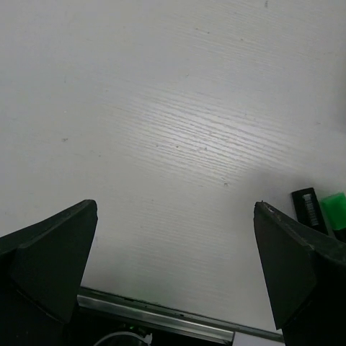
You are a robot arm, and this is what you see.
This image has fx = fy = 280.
(1) Is the green highlighter at (339, 214) to your left, gripper-wise? True or false?
Solution: False
(2) How far in front of the end effector tip, along its axis, is the green highlighter at (339, 214) (inches)? Leave out the unit.
Solution: 2.8
